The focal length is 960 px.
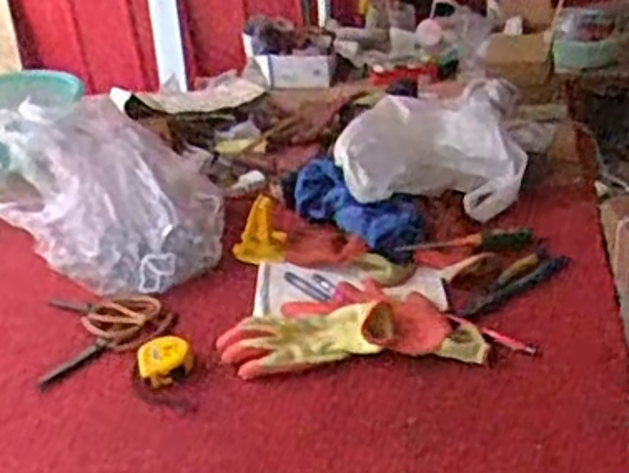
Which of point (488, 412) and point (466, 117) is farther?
point (466, 117)

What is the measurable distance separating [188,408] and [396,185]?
0.59 meters

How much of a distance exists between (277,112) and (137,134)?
11.37 inches

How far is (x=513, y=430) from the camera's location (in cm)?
110.0

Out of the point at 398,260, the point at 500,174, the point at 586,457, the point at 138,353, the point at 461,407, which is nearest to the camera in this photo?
the point at 586,457

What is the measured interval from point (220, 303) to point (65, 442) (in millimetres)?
321

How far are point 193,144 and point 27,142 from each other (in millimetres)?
319

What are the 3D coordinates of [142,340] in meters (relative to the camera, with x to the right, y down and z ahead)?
(-0.229, 0.140, 1.306)

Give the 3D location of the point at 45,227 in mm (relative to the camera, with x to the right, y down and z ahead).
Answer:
(-399, -13, 1469)

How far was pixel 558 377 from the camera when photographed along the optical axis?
3.778 feet

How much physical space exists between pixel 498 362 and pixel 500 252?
25.1 cm

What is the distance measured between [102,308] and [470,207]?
0.58 meters

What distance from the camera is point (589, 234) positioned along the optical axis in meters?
1.44

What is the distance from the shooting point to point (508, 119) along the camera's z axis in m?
1.57

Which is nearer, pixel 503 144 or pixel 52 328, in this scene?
pixel 52 328

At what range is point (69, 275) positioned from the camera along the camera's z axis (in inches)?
58.26

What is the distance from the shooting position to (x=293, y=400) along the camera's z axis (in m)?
1.17

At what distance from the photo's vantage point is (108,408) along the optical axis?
1191 mm

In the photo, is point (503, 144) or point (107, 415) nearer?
point (107, 415)

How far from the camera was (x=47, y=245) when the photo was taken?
57.61 inches

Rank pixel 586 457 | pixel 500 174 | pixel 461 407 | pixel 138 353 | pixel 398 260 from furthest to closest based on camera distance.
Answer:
1. pixel 500 174
2. pixel 398 260
3. pixel 138 353
4. pixel 461 407
5. pixel 586 457

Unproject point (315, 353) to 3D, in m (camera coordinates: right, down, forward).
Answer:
(0.002, 0.150, 1.227)

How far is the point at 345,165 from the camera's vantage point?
57.79 inches
